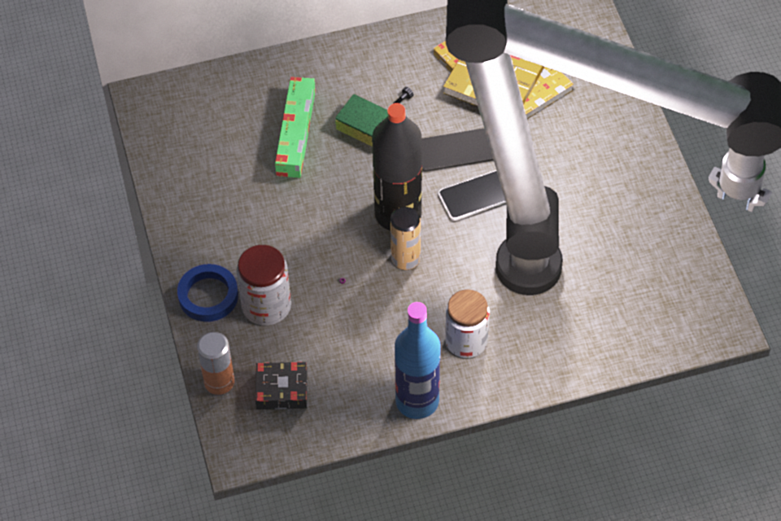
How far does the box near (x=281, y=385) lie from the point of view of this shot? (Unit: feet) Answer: 11
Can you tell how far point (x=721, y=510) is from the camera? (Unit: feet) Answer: 13
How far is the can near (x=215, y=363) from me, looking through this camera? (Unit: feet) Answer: 11
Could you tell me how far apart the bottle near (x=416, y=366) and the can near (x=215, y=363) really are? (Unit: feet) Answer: 1
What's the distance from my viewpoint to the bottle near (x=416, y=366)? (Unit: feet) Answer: 10
